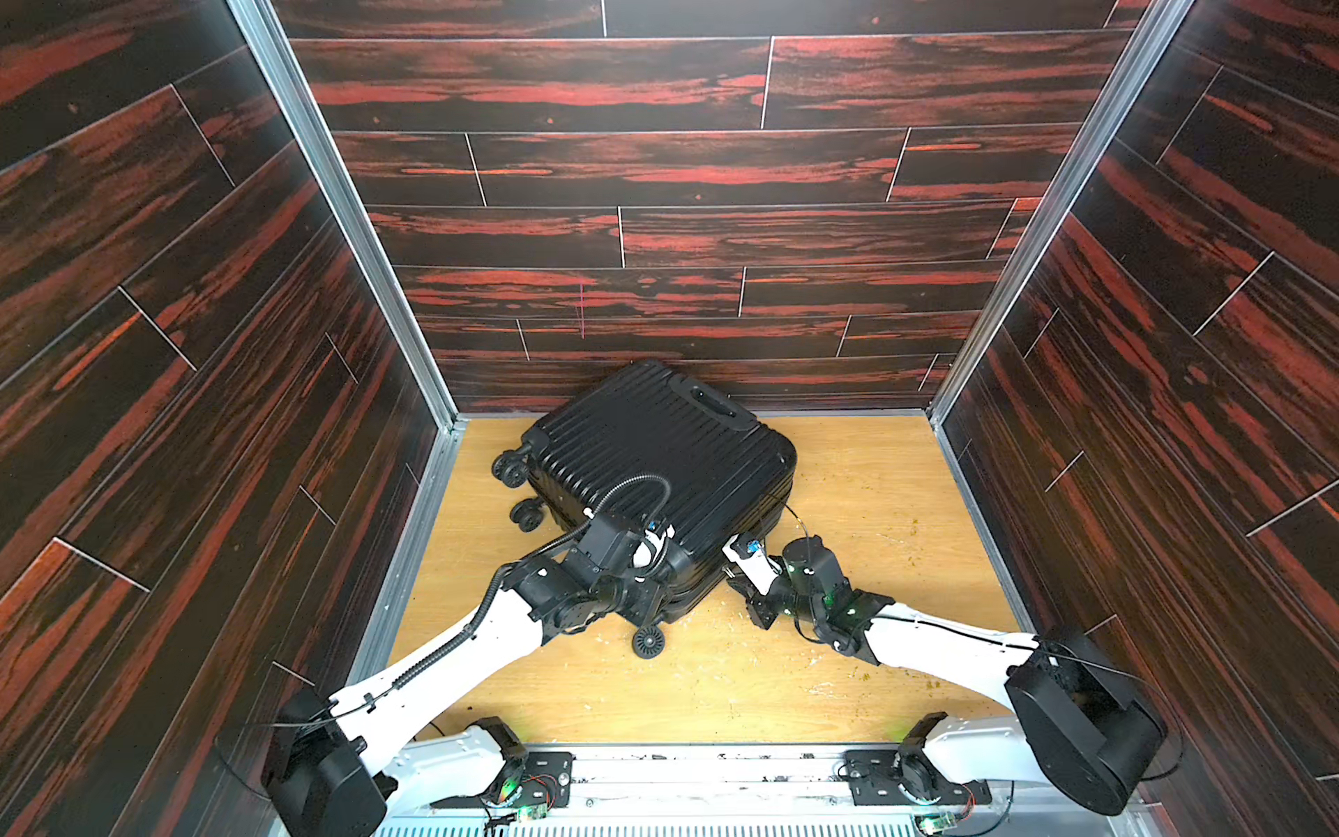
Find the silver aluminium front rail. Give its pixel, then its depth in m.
(622, 791), 0.746 m
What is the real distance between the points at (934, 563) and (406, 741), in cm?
91.0
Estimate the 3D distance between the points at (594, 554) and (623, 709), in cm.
37.8
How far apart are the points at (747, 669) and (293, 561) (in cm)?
72.5
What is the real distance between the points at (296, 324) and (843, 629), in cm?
89.0
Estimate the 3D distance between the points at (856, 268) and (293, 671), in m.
1.149
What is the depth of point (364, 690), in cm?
43.1
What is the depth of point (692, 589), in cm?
81.7
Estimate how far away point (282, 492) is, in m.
0.739
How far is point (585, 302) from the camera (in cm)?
100.7
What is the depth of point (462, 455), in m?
1.165
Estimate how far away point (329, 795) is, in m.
0.376
